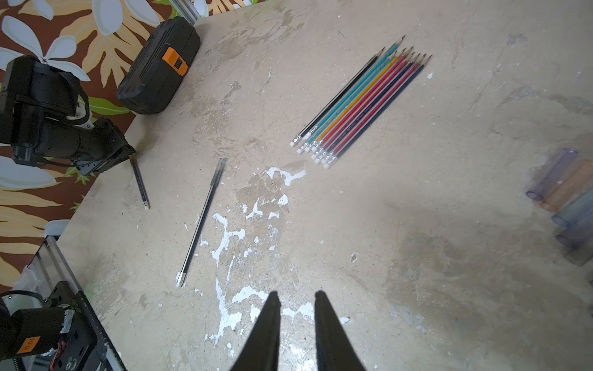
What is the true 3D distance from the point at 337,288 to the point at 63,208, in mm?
743mm
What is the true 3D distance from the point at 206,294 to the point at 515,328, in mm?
309mm
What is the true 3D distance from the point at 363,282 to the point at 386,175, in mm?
109mm
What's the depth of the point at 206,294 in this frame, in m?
0.277m
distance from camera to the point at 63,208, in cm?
55.2cm
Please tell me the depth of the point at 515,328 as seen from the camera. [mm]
154mm
